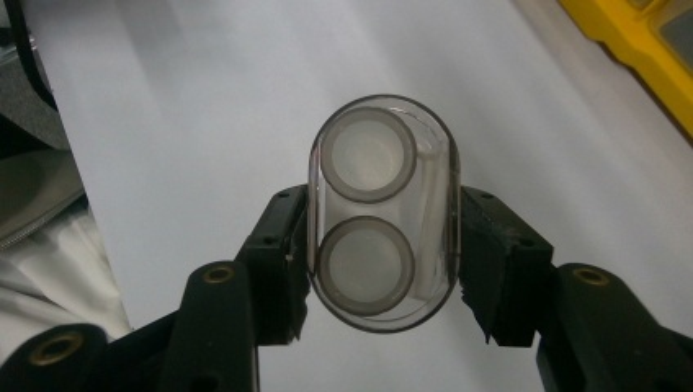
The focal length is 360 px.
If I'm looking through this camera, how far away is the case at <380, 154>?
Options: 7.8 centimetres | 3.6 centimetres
7.8 centimetres
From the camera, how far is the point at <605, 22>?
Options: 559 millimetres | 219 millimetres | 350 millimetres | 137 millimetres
219 millimetres
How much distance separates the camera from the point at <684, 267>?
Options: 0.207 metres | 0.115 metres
0.207 metres
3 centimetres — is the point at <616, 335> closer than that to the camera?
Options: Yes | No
No
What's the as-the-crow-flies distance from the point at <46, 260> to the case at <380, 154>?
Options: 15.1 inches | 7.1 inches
15.1 inches
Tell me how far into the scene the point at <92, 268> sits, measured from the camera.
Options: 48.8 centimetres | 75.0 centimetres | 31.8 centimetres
31.8 centimetres
